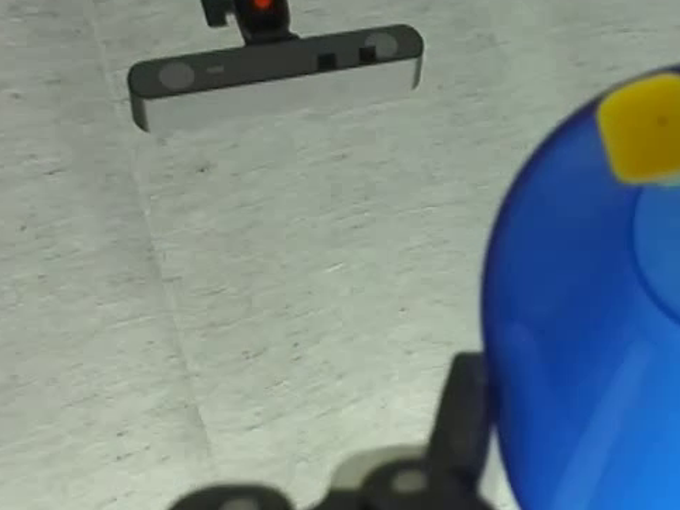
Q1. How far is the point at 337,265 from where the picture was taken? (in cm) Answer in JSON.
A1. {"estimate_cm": 109.8}

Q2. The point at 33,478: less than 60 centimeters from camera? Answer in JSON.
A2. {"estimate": false}

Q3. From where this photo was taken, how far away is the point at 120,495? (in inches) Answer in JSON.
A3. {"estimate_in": 44.3}

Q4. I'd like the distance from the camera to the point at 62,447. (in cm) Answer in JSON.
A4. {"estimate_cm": 109.5}

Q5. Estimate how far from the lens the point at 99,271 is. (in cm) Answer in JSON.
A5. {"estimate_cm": 104.9}

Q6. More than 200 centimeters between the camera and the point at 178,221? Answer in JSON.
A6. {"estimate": false}

